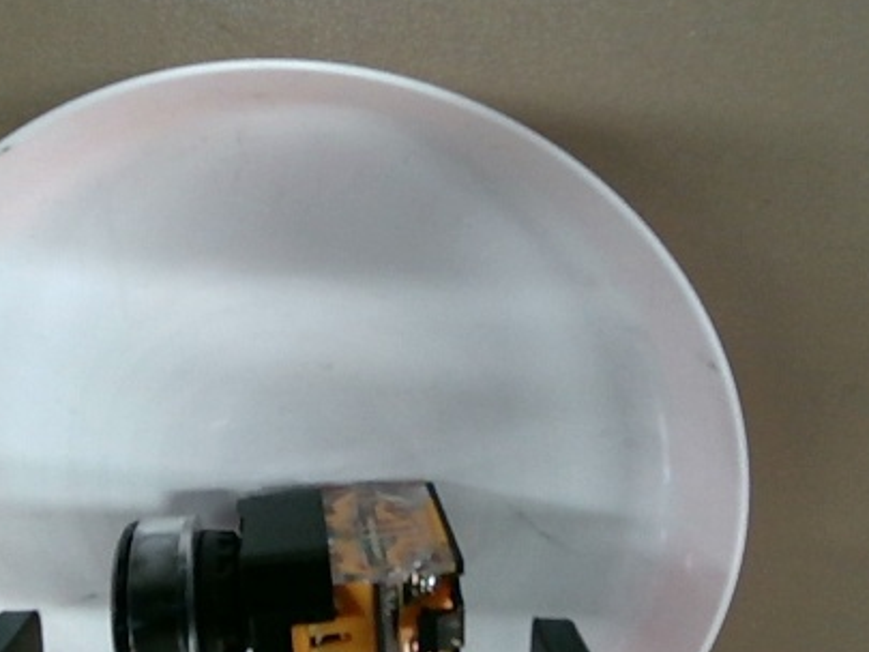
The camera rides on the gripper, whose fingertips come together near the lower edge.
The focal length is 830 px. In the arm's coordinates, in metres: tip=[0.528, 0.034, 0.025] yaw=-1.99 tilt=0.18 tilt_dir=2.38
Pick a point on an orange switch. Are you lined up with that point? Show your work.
Orange switch: pixel (292, 616)
Going straight down, the gripper lands at: (294, 638)
Offset right in the image ≈ 0.001 m
Offset up in the image ≈ 0.010 m
Image right, in the arm's axes = (cos(yaw), sin(yaw)) = (cos(-1.99), sin(-1.99)) = (-0.407, -0.913)
Image up, in the arm's axes = (-sin(yaw), cos(yaw)) = (0.913, -0.407)
Move = offset right · image right + offset up · image up = 0.001 · (-0.407, -0.913) + 0.010 · (0.913, -0.407) = (0.009, -0.005) m
Target = tip + move = (0.528, 0.034) + (0.009, -0.005) = (0.537, 0.029) m
Distance to move = √(0.009² + (-0.005)²) = 0.010 m
Lined up (within 0.02 m)? 0.010 < 0.02, so yes
